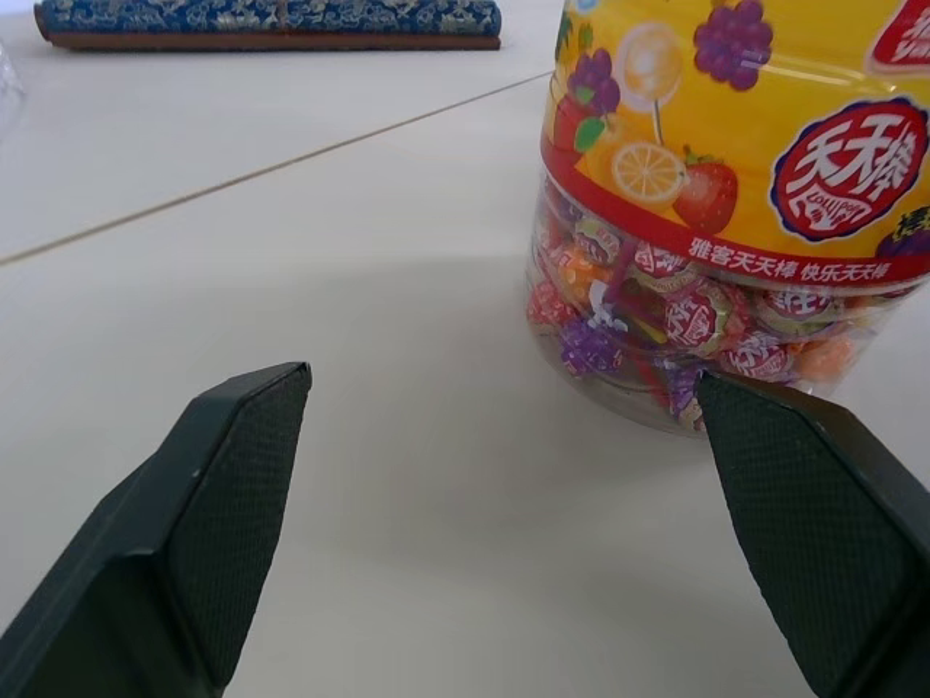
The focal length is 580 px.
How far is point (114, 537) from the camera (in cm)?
5.6
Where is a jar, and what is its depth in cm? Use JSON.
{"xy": [727, 218], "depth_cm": 12.0}
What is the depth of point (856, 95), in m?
0.098
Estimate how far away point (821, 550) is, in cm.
6.7
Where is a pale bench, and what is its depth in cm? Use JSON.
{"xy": [365, 291], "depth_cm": 20.0}
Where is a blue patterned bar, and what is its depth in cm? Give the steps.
Pixel: (269, 22)
Opposite edges: (38, 26), (500, 26)
Span in pixels = 500 - 38 = 462 px
Actual span ≈ 27.9 cm
Depth = focal length · actual span / span in pixels = 580 · 27.9 / 462 = 35.0 cm
